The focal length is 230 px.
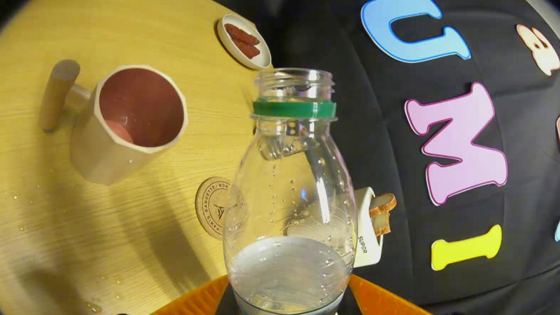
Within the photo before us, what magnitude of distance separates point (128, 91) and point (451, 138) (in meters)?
0.712

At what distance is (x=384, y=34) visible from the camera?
0.559 m

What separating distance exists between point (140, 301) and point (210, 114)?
0.331 m

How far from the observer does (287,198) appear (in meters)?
0.085

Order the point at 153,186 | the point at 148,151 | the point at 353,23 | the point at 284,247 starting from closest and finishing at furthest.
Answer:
1. the point at 284,247
2. the point at 148,151
3. the point at 153,186
4. the point at 353,23

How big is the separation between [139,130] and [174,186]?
0.300ft

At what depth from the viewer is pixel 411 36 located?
52.4 cm

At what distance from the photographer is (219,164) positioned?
0.345 m

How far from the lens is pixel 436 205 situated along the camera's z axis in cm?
56.7

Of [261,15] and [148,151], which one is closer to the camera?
[148,151]

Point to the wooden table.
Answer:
[42,200]

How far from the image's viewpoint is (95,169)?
0.497 feet

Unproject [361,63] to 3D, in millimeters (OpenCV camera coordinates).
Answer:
(231, -320, 607)

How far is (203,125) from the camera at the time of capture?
35.8cm

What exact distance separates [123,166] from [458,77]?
76.7 cm

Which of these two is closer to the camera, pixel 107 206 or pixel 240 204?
pixel 240 204

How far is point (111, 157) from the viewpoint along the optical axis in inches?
5.38

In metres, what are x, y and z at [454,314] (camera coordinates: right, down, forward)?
(0.074, 0.074, 0.055)

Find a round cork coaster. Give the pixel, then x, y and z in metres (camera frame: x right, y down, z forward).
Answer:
[211,206], at (-0.090, 0.071, 0.290)

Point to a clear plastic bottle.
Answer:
[287, 213]
